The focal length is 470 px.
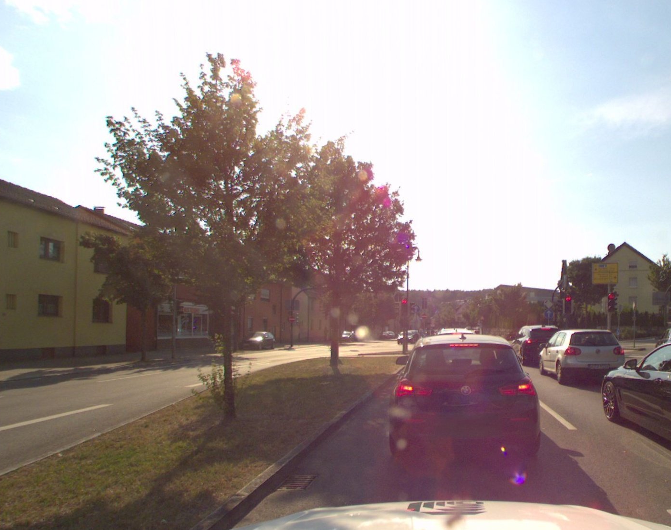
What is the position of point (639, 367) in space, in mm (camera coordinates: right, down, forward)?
(4279, 1377, 5671)

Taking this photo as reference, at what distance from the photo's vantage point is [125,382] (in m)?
15.8

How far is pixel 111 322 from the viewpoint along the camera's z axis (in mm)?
30405

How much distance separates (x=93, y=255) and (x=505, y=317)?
2176 inches

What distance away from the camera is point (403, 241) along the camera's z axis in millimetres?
16581

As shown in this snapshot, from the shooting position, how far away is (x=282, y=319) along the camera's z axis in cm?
5636

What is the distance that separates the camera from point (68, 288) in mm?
27603

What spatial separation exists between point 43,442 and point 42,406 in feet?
15.0

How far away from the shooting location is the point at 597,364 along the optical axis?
1047 cm

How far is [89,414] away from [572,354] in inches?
413

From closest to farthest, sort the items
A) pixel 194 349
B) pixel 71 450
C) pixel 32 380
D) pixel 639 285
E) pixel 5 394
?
pixel 71 450
pixel 5 394
pixel 32 380
pixel 194 349
pixel 639 285

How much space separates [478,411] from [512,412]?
1.23 feet

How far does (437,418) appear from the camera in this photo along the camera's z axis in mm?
4630

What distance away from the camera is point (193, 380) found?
1567cm

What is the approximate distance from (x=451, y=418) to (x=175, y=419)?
498 cm

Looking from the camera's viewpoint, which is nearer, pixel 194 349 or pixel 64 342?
pixel 64 342

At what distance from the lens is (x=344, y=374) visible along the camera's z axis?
564 inches

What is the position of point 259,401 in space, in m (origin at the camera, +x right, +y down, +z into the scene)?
(-1.35, 2.60, 9.23)

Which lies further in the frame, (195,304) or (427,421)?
(195,304)

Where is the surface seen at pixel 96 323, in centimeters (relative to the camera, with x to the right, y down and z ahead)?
(-1260, 343, 2923)

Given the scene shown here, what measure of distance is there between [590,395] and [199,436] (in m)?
7.71

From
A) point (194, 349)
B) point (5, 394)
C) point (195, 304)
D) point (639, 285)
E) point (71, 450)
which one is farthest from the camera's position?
point (639, 285)

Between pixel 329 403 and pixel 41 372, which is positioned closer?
pixel 329 403
